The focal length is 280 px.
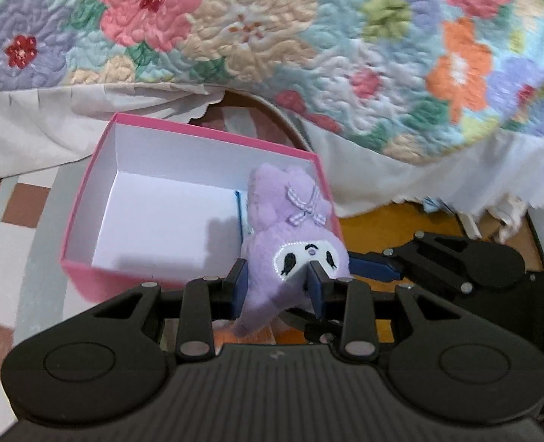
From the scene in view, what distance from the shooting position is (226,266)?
0.359 m

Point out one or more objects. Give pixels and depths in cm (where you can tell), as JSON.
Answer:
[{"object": "purple plush toy", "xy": [292, 240], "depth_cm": 15.3}, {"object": "open pink box", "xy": [84, 210], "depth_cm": 24.0}, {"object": "flowered quilt", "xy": [273, 36], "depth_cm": 26.4}, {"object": "checked rug", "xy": [16, 240]}]

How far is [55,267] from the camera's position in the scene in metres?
0.261

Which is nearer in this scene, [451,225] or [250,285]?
[250,285]

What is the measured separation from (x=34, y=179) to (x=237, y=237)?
322 millimetres

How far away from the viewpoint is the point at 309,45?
0.267 meters

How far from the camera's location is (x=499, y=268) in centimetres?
12.5

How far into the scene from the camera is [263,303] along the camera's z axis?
0.468ft

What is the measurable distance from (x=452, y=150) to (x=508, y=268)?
317mm

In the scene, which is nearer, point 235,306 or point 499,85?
point 235,306

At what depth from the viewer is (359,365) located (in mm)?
56

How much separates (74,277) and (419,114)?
438 millimetres

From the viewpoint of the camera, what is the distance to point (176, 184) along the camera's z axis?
15.66 inches

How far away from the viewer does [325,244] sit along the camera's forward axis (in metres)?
0.160

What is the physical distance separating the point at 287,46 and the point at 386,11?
0.123 m

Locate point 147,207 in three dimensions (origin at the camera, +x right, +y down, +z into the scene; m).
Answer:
(-0.170, -0.017, 0.360)

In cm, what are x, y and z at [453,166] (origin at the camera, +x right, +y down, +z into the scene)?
(40.2, -11.3, 52.0)

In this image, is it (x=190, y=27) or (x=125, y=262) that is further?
(x=125, y=262)
